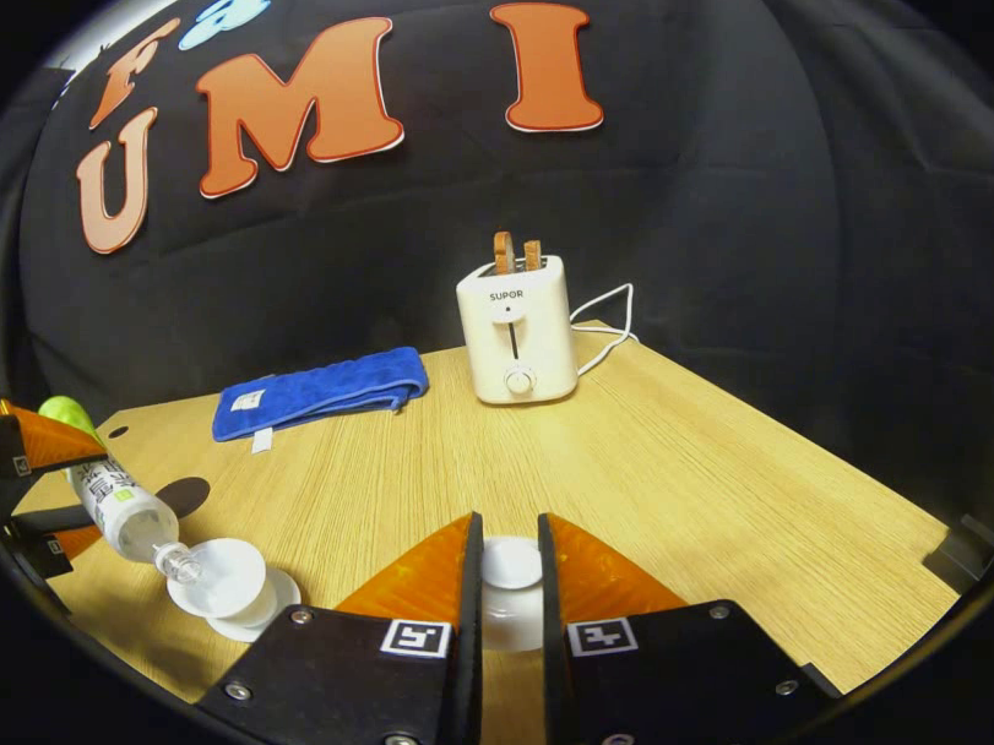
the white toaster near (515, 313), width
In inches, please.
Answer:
4.8 inches
